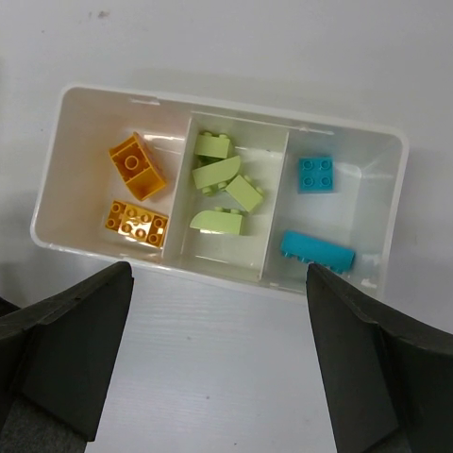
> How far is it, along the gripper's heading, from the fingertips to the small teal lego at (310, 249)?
The axial distance from the jaws to the small teal lego at (310, 249) is 11.4 centimeters.
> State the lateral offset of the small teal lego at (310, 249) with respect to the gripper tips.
The side offset from the fingertips to the small teal lego at (310, 249) works out to 7.5 centimeters to the right.
